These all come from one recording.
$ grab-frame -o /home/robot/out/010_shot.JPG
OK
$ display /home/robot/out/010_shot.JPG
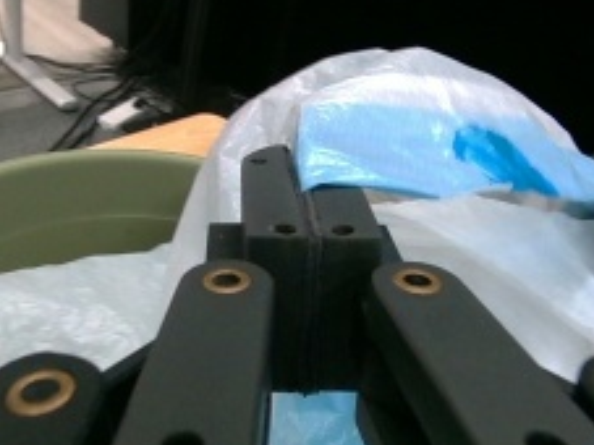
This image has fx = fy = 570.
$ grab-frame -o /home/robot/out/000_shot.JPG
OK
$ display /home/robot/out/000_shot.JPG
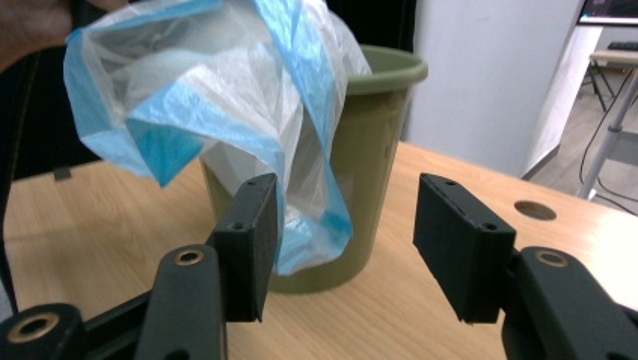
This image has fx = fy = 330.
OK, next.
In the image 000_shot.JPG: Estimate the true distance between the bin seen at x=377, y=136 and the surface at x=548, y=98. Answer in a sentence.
The bin seen at x=377, y=136 and the surface at x=548, y=98 are 172.8 cm apart.
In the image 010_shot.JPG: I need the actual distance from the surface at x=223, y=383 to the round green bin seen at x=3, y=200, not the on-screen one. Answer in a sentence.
The actual distance between the surface at x=223, y=383 and the round green bin seen at x=3, y=200 is close to 18.9 cm.
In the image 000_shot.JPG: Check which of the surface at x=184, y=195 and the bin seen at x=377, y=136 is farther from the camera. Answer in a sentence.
Of the two, the surface at x=184, y=195 and the bin seen at x=377, y=136, the farther is the surface at x=184, y=195.
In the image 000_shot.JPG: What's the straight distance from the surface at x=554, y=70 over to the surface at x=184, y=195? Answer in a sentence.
The 3D distance between the surface at x=554, y=70 and the surface at x=184, y=195 comes to 171.0 cm.
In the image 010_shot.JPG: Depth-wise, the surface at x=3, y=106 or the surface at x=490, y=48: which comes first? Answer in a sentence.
Of the surface at x=3, y=106 and the surface at x=490, y=48, the camera is closer to the surface at x=490, y=48.
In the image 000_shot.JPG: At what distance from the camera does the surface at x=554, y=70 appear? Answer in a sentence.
The surface at x=554, y=70 appears at a camera distance of 148.6 cm.
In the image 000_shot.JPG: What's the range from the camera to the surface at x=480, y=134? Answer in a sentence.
In camera coordinates, the surface at x=480, y=134 has a depth of 179.2 cm.
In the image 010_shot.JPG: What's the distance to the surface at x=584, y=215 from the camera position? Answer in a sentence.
The image puts the surface at x=584, y=215 at a depth of 19.3 cm.
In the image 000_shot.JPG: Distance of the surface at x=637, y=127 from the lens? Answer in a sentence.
Looking through the camera, the surface at x=637, y=127 is about 265.7 cm away.
